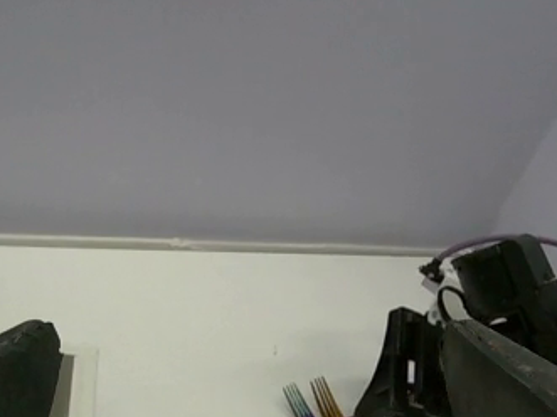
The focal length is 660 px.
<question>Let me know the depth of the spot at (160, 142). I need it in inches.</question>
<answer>31.5 inches</answer>
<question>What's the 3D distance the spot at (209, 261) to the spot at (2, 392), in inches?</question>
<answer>28.7 inches</answer>
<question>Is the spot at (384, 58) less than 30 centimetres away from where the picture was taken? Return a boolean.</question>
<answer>false</answer>
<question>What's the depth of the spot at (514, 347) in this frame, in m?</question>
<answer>0.118 metres</answer>
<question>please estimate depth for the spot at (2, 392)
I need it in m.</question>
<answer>0.116 metres</answer>
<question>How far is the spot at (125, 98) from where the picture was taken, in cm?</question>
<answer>75.2 centimetres</answer>
